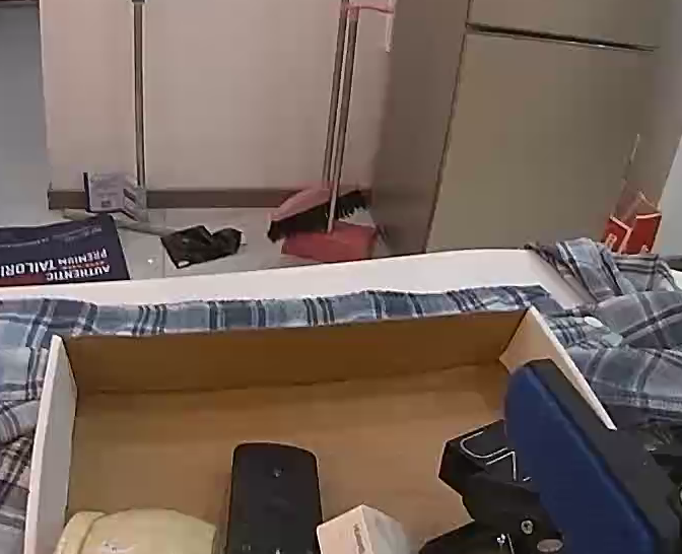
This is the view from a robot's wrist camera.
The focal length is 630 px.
quick check: point column 433, row 353 or point column 227, row 289 closer to cam?
Answer: point column 433, row 353
Which is at less depth: point column 162, row 317 or point column 264, row 501?
Answer: point column 264, row 501
quick check: point column 418, row 369 or point column 490, row 546 closer to cam?
Answer: point column 490, row 546
Find the distance between point column 181, row 467 and the camera. I need it in inches.
Answer: 10.3 inches
